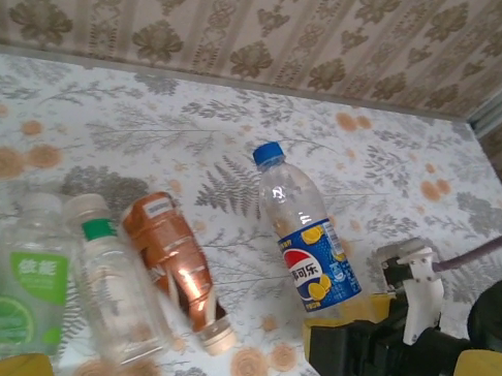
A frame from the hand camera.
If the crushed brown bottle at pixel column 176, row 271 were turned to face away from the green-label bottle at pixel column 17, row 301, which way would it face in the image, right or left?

right

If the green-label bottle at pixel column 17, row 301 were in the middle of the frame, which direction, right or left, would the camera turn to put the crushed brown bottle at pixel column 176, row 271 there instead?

right

